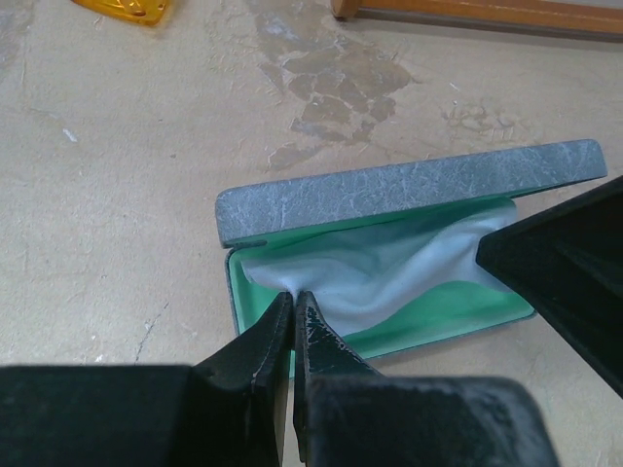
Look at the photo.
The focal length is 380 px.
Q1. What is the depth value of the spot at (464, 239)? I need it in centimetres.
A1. I'd say 16.1 cm.

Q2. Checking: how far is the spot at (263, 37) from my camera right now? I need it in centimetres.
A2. 23.6 cm.

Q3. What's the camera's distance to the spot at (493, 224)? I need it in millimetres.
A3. The spot at (493, 224) sits about 163 mm away.

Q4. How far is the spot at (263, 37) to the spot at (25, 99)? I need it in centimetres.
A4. I get 13.7 cm.

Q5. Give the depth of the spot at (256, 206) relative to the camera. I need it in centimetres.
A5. 12.0 cm, roughly.

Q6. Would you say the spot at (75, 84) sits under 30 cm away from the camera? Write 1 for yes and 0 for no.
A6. 1

